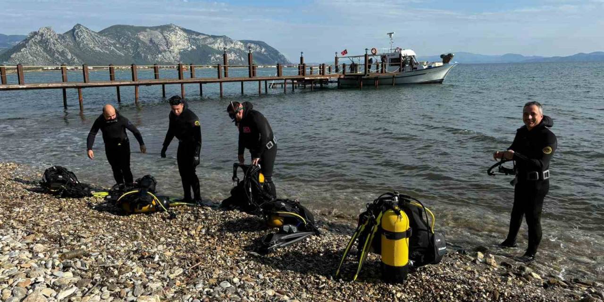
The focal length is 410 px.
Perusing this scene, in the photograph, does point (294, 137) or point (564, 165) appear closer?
point (564, 165)

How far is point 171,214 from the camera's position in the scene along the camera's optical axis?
251 inches

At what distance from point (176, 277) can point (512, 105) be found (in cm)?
2624

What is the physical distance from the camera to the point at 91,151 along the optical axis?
7.48 meters

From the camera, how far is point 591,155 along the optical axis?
39.3 feet

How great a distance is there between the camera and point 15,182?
8688 mm

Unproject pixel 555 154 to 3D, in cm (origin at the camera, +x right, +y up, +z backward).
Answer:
(760, -9, -1228)

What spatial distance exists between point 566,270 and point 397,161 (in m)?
6.52

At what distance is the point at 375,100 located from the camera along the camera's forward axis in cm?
3084

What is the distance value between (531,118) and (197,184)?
17.9 ft

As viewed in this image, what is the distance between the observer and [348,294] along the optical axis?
13.7 feet

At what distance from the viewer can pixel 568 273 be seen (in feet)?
17.5

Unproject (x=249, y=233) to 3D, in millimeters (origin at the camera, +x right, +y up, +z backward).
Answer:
(-735, -1161, -5766)

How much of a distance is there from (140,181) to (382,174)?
5.91m

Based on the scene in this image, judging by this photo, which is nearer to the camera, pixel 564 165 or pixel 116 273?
pixel 116 273

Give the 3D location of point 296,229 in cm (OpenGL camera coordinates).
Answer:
(-8, -106, -554)

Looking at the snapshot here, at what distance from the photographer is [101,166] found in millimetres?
11250

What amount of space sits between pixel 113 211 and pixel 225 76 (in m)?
28.0

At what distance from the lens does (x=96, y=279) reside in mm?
3947

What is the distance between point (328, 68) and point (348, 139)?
99.2ft

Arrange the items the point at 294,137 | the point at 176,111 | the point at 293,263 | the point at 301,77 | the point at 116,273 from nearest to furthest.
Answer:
the point at 116,273 < the point at 293,263 < the point at 176,111 < the point at 294,137 < the point at 301,77

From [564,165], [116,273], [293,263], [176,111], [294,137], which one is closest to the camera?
[116,273]
